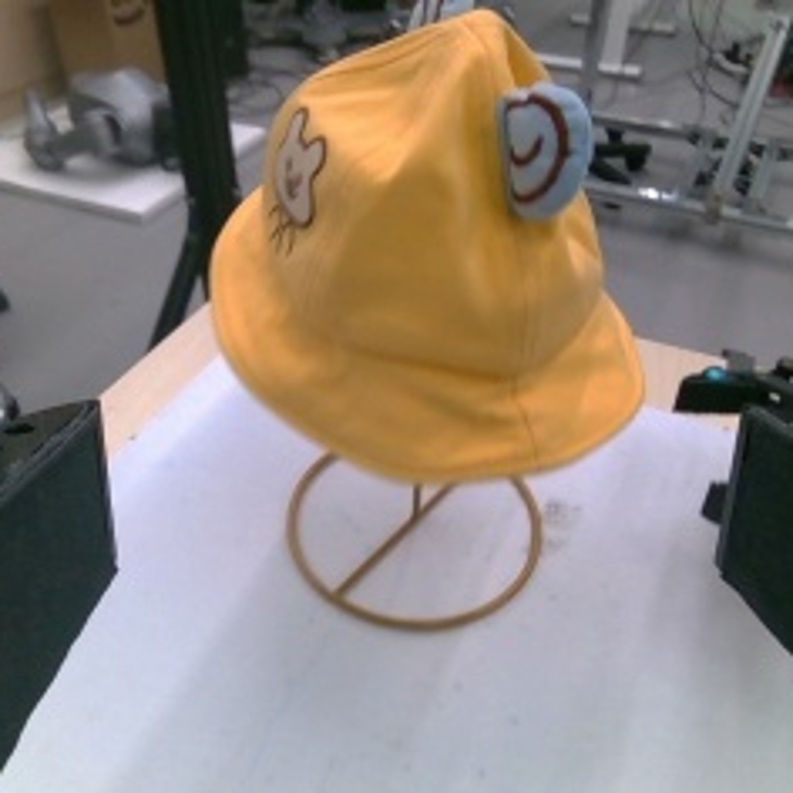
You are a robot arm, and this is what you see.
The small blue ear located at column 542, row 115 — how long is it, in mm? 41mm
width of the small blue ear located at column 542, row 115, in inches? 1.1in
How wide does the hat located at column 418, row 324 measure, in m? 0.165m
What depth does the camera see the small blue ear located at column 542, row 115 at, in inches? 9.1in
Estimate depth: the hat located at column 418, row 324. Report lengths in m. 0.265m
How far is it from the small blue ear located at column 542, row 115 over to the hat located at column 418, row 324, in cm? 8.0cm
